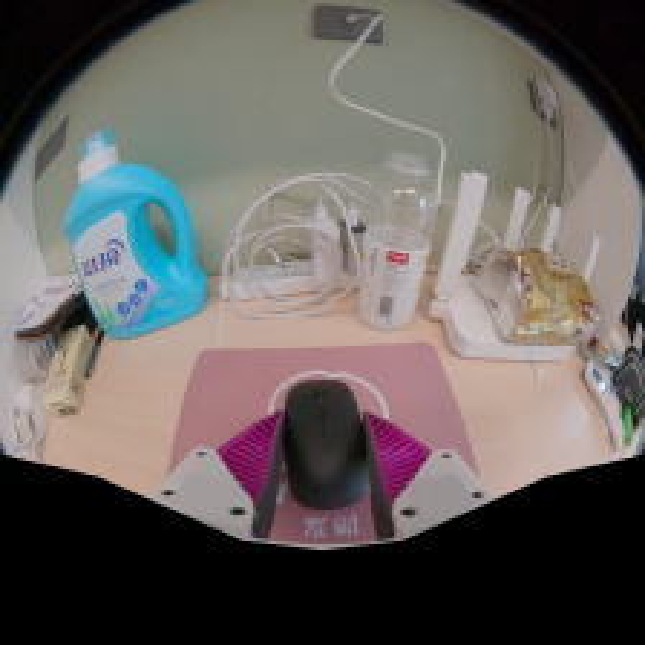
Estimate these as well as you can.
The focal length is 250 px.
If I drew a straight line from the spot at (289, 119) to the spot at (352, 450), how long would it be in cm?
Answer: 34.2
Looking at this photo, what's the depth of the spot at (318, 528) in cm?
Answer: 13.2
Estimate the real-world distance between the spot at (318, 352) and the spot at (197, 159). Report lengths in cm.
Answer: 29.4
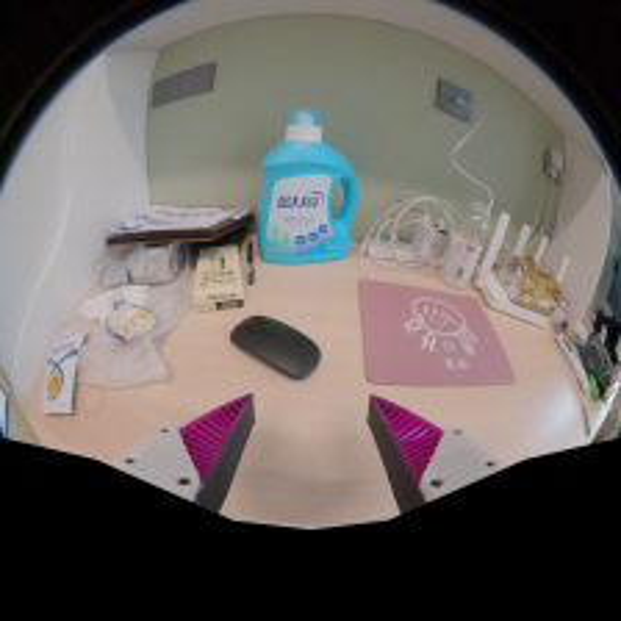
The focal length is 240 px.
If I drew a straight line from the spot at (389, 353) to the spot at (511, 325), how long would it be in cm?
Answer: 31.0
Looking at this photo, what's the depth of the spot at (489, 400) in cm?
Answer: 23.7
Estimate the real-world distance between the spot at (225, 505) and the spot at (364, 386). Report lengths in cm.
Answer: 19.2
